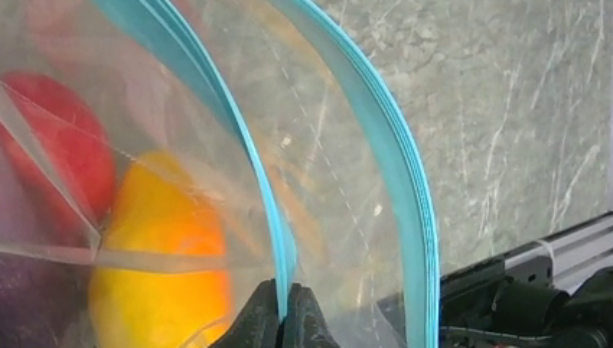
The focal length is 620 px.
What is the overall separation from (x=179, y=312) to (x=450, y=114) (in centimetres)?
36.4

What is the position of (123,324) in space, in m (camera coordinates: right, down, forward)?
(-0.071, 0.058, 0.239)

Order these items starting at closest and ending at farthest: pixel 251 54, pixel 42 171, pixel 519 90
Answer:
pixel 42 171
pixel 251 54
pixel 519 90

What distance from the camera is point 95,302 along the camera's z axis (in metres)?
0.249

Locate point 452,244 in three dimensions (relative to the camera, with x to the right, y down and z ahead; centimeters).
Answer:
(13.1, 6.4, 55.4)

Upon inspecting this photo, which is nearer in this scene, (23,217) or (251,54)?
(23,217)

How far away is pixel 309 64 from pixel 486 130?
8.74 inches

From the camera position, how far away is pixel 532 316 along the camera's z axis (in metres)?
0.547

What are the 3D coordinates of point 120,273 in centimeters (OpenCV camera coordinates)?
(-7.4, 4.0, 24.6)

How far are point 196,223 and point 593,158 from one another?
62.0 centimetres

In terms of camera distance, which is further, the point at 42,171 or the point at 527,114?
the point at 527,114

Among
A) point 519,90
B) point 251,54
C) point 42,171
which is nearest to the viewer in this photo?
point 42,171

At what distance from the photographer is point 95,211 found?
264mm

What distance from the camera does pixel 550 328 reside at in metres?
0.528

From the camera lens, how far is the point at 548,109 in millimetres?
655

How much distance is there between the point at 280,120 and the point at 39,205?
0.188m

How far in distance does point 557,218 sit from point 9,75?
0.583 meters

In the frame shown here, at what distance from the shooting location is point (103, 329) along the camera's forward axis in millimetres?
244

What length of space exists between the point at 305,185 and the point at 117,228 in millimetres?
198

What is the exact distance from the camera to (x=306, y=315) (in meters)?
0.115

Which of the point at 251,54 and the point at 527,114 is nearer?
the point at 251,54

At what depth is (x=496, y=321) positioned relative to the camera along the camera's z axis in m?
0.567

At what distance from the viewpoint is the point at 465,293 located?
559mm
